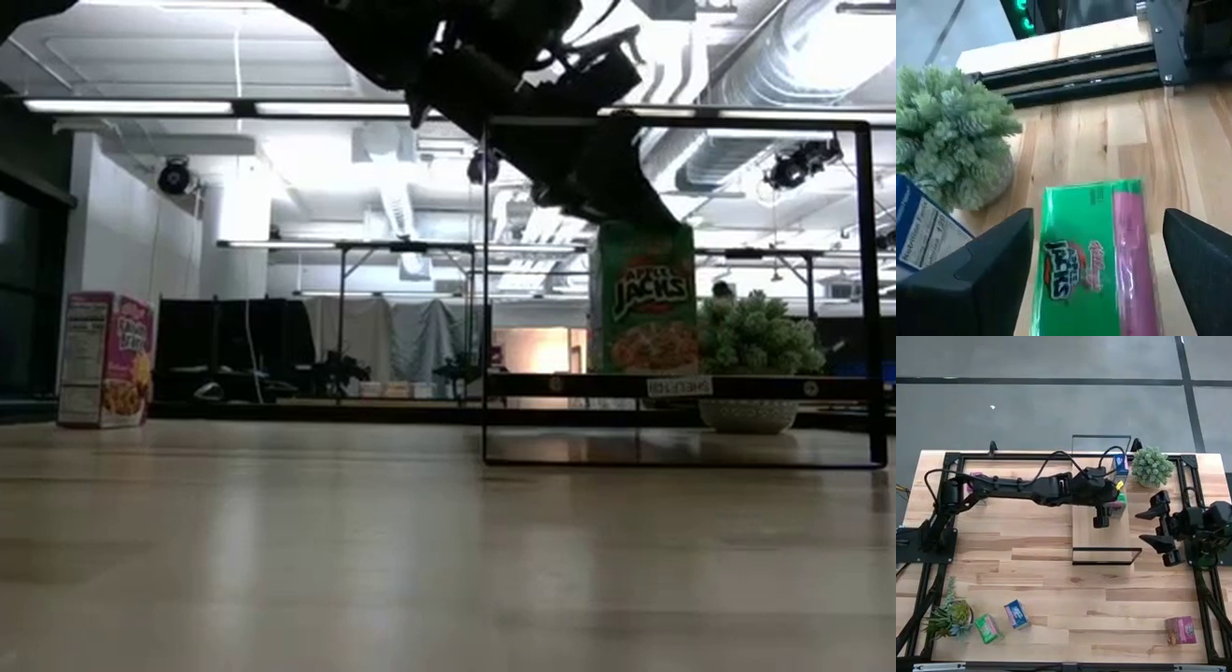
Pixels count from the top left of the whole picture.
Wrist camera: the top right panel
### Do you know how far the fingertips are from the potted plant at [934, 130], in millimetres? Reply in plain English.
The separation between the fingertips and the potted plant at [934, 130] measures 195 mm.

